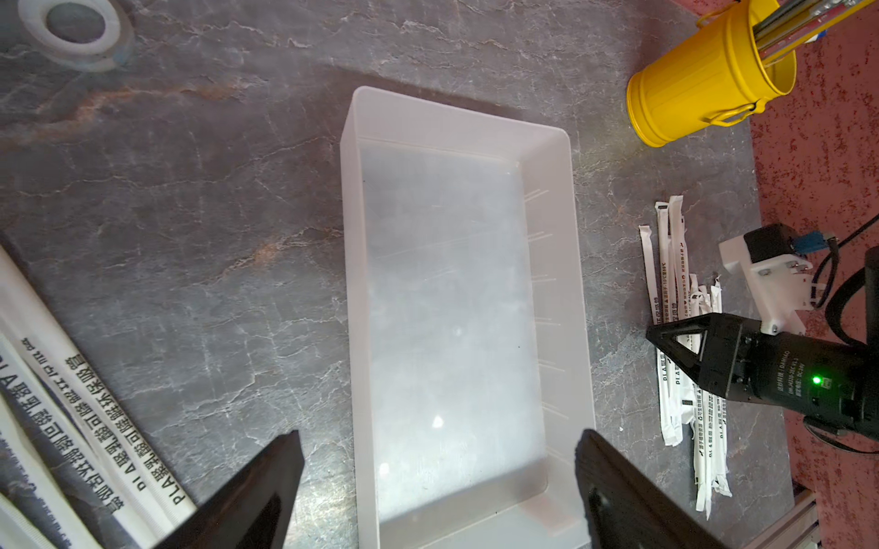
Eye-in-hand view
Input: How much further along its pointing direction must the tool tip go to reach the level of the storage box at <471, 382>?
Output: roughly 0.123 m
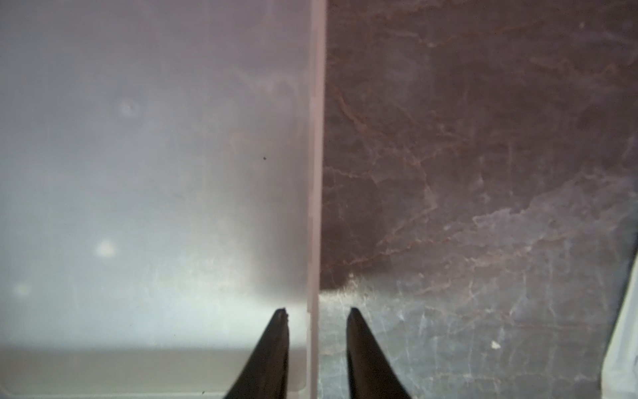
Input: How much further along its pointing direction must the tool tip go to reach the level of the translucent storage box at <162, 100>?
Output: roughly 0.045 m
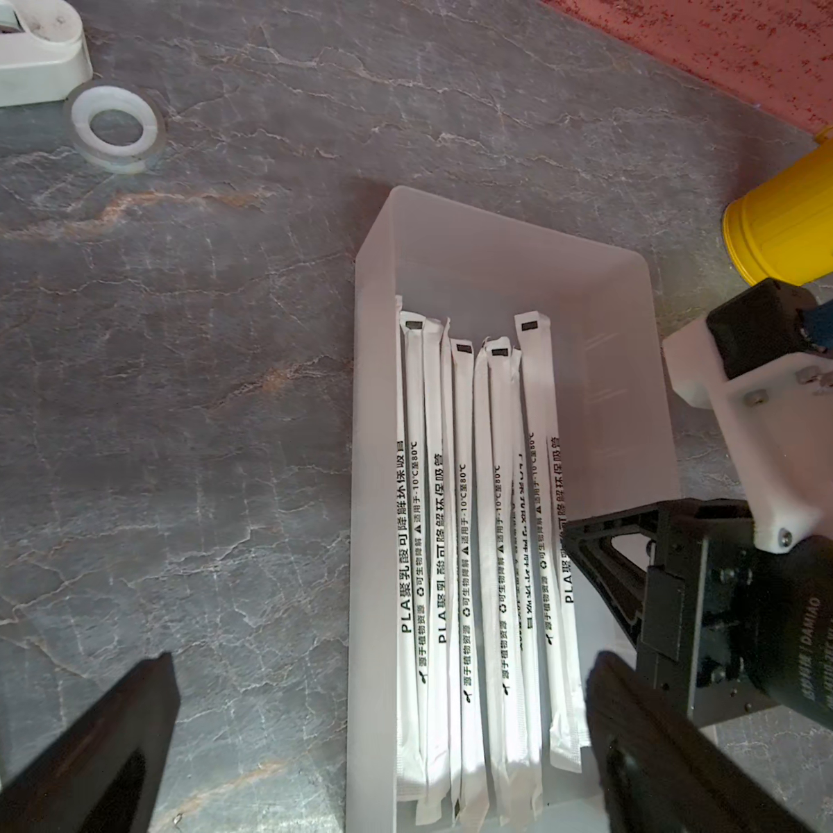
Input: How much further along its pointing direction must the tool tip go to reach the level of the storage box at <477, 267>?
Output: roughly 0.242 m
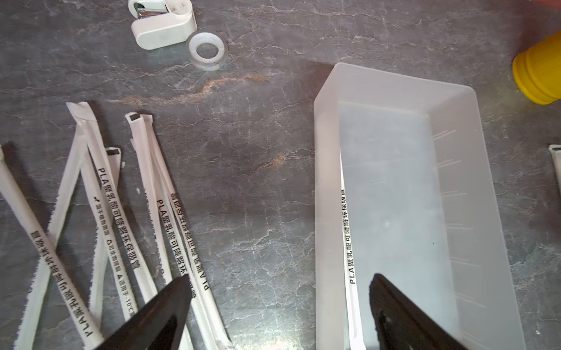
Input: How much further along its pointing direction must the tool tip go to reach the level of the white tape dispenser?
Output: roughly 0.187 m
